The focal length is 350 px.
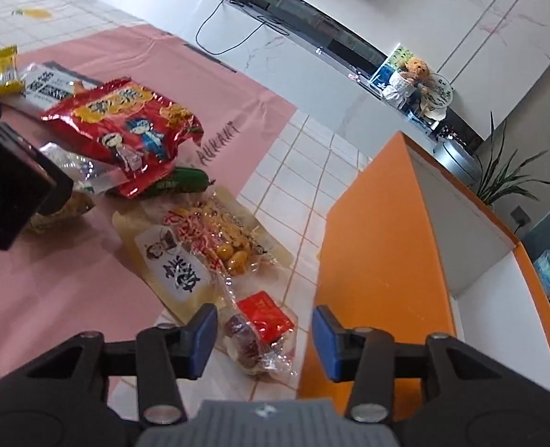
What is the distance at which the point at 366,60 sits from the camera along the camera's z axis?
1.69 meters

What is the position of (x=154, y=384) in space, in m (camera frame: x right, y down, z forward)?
(-0.025, 0.034, 0.066)

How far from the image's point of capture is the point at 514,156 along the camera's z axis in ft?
5.62

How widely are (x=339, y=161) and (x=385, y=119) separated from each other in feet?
4.21

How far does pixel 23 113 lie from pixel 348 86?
5.025ft

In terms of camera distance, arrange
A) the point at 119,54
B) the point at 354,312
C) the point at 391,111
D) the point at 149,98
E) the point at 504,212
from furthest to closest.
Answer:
the point at 504,212, the point at 391,111, the point at 119,54, the point at 149,98, the point at 354,312

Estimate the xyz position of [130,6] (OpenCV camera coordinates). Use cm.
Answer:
(-74.4, -113.9, 147.2)

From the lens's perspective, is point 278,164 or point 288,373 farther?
point 278,164

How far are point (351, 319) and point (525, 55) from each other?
202.7 cm

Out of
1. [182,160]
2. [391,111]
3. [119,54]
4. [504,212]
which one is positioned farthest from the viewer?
[504,212]

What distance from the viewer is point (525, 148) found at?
1685mm

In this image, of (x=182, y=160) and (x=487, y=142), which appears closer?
(x=182, y=160)

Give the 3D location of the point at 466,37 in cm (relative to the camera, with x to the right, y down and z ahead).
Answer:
(100.3, -97.2, 145.5)

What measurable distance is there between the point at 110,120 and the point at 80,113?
0.085 ft

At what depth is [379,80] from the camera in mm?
1681

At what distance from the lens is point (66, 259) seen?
0.18 meters

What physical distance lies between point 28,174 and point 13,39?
38.5 centimetres

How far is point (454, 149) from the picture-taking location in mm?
1426

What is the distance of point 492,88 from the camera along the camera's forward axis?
1.56m

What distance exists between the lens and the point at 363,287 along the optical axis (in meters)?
0.21

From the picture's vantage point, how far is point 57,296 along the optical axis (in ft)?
0.53

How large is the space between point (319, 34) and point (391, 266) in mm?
1808

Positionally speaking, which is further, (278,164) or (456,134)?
(456,134)
